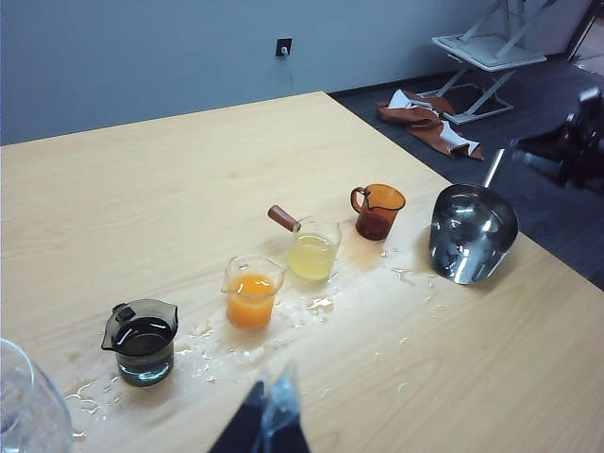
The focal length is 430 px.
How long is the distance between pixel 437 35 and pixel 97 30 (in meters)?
2.289

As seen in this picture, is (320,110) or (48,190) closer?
(48,190)

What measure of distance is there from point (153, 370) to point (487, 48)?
124.51 inches

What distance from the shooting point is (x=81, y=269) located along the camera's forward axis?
48.3 centimetres

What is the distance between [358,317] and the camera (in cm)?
50.5

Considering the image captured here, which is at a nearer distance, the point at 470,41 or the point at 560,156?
the point at 560,156

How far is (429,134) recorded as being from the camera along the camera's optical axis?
265.6 cm

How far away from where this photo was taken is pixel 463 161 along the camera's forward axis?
8.301 ft

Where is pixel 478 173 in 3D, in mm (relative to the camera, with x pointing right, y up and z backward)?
(961, 312, -2460)

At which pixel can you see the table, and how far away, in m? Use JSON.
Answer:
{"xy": [171, 180], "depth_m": 0.627}

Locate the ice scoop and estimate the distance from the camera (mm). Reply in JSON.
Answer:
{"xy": [472, 231], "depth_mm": 593}

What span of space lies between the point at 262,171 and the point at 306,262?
225 millimetres

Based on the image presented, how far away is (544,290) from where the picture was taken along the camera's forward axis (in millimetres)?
601

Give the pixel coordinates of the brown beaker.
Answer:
[379, 210]

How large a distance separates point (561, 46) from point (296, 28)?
314.9 cm

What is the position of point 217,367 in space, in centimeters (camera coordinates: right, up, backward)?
(-9.2, -13.9, -42.6)

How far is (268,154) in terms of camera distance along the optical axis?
728 mm

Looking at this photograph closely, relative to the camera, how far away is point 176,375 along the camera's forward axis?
1.353ft

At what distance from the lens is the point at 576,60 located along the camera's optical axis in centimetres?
421.0

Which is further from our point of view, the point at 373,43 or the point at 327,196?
the point at 373,43
